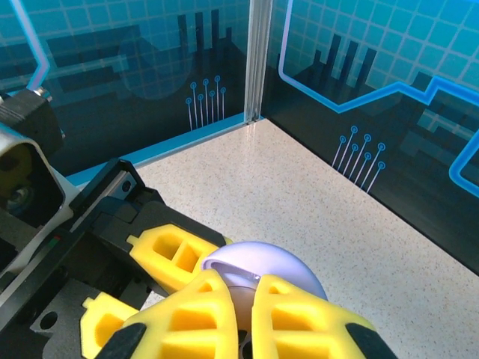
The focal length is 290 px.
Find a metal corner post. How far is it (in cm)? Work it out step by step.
Position in the image: (263, 26)
Edge pixels: (247, 60), (266, 61)
Apparent size = √((266 - 247)² + (61 - 60)²) = 19 px
Actual size ≈ 5.2 cm
Distance = focal length × actual size / apparent size = 290 × 5.2 / 19 = 79.4 cm
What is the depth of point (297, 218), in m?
0.64
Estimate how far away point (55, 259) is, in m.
0.11
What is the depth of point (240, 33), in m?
0.76
